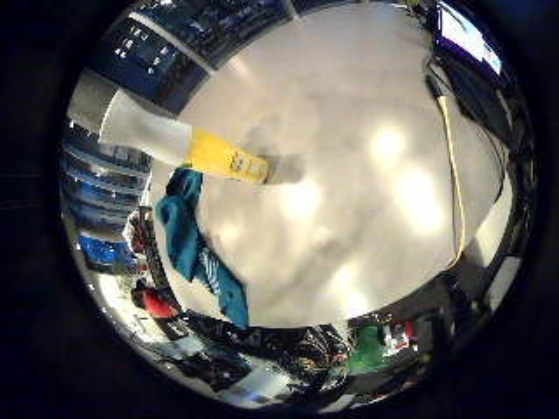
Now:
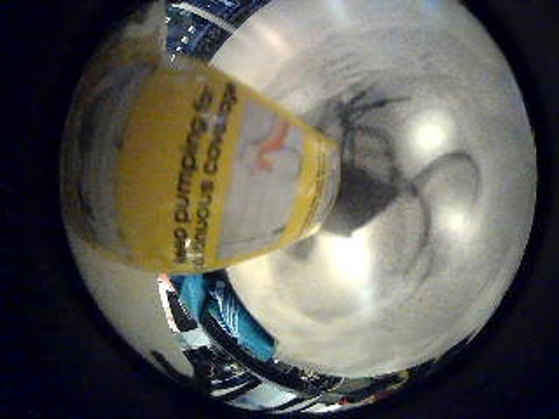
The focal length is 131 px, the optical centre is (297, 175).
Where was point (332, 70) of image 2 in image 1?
[255, 129]
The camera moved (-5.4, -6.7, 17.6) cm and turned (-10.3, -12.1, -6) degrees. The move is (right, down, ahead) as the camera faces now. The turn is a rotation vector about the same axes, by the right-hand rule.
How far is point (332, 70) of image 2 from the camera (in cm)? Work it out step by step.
In image 1: (255, 129)
Lens distortion: too large to triangulate
Depth ≈ 9.6 cm
